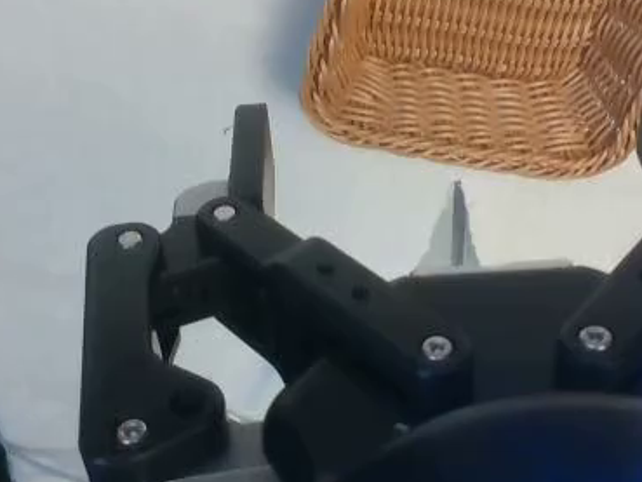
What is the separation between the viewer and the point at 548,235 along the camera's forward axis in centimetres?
73.6

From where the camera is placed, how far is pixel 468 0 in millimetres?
592

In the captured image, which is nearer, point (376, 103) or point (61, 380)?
point (376, 103)

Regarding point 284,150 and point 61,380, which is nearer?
point 284,150

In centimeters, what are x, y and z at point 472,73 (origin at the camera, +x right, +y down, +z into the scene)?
(9.0, -9.9, 62.7)

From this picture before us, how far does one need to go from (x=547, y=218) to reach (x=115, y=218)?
0.295 metres

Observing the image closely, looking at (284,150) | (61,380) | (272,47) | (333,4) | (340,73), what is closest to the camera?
(333,4)

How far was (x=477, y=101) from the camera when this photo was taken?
2.036 feet

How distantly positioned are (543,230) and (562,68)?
0.142 meters

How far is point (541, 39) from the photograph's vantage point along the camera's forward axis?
611 millimetres

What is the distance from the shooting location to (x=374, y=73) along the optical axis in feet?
2.010

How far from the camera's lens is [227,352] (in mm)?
817

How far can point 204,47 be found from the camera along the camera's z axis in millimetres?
625

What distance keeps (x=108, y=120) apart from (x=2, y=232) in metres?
0.129

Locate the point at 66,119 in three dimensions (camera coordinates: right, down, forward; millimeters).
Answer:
(-158, -76, 661)

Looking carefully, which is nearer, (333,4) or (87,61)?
(333,4)

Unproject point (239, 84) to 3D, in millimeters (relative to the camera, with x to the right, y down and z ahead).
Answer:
(-50, -95, 644)

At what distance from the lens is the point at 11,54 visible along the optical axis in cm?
62.8

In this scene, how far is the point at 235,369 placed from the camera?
32.74 inches

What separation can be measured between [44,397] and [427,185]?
0.375 metres

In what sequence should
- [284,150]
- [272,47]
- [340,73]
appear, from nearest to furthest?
1. [340,73]
2. [272,47]
3. [284,150]

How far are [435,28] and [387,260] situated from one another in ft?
0.651

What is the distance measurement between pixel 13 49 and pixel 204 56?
0.111 metres
